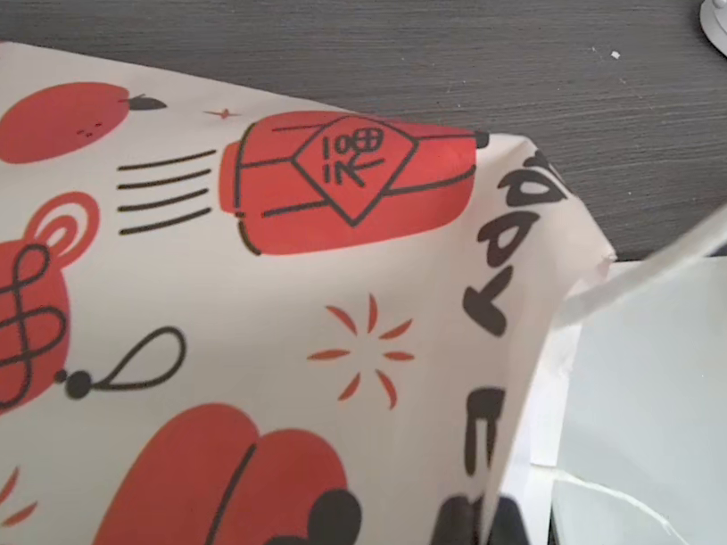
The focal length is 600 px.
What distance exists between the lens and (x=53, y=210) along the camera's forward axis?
22.3 cm

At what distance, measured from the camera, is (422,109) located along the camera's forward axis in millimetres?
378

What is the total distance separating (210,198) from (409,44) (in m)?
0.240

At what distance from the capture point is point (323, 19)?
39.2cm

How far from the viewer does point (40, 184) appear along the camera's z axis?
22.8 centimetres

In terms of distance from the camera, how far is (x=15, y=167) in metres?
0.234

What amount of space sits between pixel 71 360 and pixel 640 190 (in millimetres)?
339

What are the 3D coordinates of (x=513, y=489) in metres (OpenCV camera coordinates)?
(0.026, 0.034, 0.102)

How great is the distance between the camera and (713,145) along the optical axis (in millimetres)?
413

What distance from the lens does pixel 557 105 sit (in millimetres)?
400

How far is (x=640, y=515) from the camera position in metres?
0.302

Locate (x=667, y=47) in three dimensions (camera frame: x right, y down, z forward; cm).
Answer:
(25.4, -17.5, 44.5)

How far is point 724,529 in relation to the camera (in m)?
0.305

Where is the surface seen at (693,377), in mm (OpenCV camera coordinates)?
(197, 59, 334)
